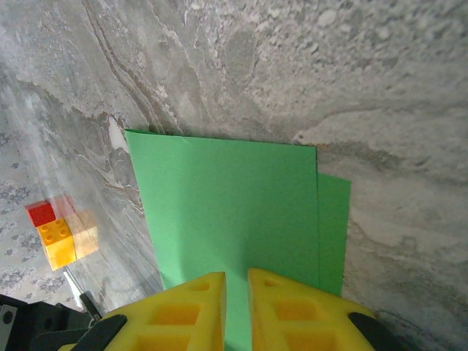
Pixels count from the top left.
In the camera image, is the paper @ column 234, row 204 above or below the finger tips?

above

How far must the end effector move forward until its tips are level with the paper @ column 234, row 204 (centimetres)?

0.6 cm

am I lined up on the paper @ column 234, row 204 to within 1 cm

no

